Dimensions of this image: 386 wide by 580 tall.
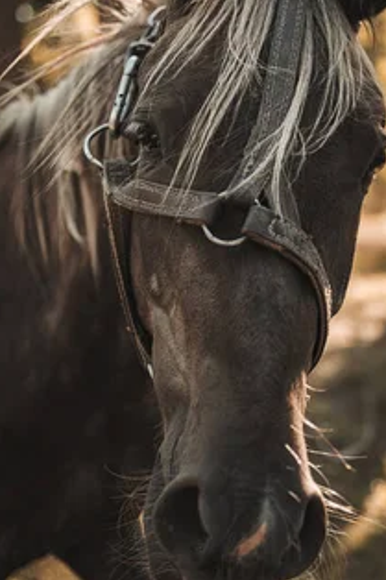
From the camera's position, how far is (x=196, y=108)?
2276 mm

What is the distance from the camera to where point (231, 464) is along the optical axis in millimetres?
1908

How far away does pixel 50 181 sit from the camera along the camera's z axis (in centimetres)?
303

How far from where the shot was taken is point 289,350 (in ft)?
6.76

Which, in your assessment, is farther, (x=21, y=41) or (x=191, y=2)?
(x=21, y=41)

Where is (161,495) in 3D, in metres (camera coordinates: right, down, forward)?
(-0.06, 0.41, 1.99)

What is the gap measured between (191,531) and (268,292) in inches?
20.0

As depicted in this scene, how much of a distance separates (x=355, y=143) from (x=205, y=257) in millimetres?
506

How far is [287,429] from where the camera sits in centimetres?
200

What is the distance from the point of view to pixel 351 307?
11170mm

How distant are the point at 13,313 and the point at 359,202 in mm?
1212

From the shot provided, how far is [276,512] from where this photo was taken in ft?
6.13

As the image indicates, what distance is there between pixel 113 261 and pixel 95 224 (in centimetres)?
20

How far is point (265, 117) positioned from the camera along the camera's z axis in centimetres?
218

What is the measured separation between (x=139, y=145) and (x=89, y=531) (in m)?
1.46

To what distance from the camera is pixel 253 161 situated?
7.01 feet

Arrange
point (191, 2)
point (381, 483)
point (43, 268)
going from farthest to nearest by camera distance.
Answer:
point (381, 483)
point (43, 268)
point (191, 2)

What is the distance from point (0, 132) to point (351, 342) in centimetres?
660

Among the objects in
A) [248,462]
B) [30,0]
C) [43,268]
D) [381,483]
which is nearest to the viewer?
[248,462]

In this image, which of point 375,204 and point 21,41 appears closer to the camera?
point 21,41

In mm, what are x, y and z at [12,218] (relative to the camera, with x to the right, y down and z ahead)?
(-589, -233, 3219)

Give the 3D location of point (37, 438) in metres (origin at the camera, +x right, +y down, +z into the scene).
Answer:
(-0.47, 0.45, 3.02)

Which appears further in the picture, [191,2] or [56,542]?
[56,542]
